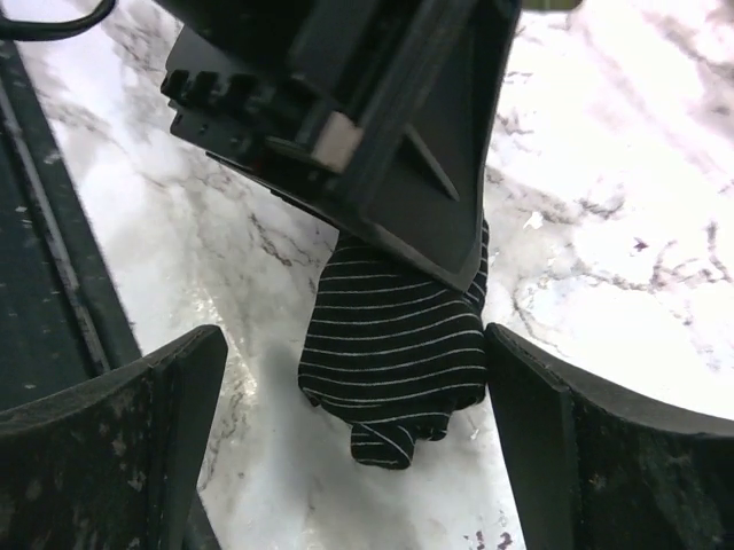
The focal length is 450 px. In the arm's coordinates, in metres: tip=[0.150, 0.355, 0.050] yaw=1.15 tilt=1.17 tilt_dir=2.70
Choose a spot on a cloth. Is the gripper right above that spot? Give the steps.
Cloth: pixel (393, 360)
Where the gripper would land: (352, 337)
Gap right in the image: about 0.012 m
Gap up in the image: about -0.009 m
Image right, in the arm's axes = (cos(yaw), sin(yaw)) = (cos(1.15), sin(1.15)) = (0.408, 0.913)
Image up, in the arm's axes = (-sin(yaw), cos(yaw)) = (-0.913, 0.408)
Move = gap right * image right + gap up * image up = 0.012 * (0.408, 0.913) + (-0.009) * (-0.913, 0.408) = (0.013, 0.007) m
New position = tip + move = (0.150, 0.355) + (0.013, 0.007) = (0.163, 0.362) m
Length of the move = sqrt(0.013^2 + 0.007^2) = 0.015 m
Lined up (within 0.02 m)? 0.015 < 0.02, so yes
